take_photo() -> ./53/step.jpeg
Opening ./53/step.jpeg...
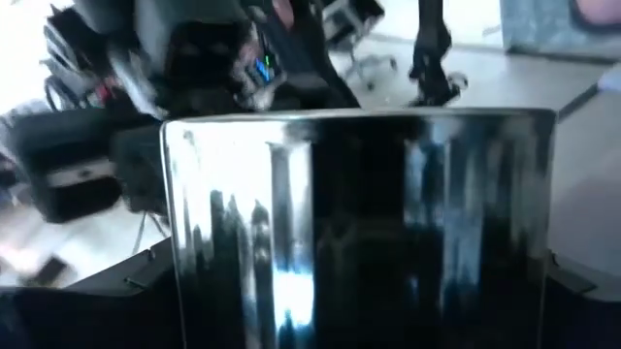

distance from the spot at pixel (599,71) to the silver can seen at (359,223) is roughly ninety inches
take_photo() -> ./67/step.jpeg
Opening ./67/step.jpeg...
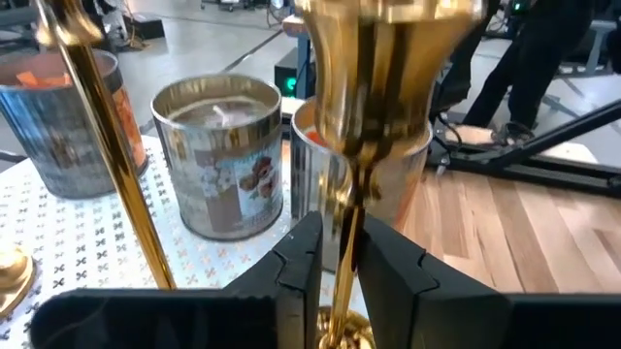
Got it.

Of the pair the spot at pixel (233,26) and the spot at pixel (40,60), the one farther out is the spot at pixel (233,26).
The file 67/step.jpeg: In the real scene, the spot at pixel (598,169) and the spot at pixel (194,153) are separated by twenty-seven inches, point to point.
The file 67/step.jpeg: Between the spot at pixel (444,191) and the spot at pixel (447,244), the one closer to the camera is the spot at pixel (447,244).
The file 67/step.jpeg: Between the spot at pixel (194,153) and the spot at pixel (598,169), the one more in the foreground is the spot at pixel (194,153).
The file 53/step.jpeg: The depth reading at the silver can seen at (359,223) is two inches.
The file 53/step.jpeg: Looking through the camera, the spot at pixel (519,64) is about eighty-one inches away.
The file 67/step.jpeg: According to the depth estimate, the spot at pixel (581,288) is fifteen inches from the camera.
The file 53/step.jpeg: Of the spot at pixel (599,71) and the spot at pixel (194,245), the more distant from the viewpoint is the spot at pixel (599,71).
